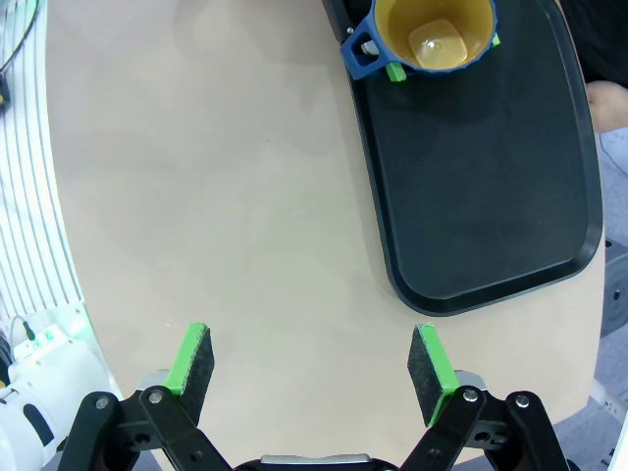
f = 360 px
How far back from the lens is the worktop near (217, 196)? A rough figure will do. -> About 12 inches from the camera.
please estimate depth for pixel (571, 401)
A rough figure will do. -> Approximately 14 inches.
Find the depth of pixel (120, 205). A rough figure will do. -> Pixel (120, 205) sits about 12 inches away.
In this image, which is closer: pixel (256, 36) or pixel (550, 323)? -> It's pixel (256, 36).
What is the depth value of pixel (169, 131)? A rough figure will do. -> I'd say 12 inches.
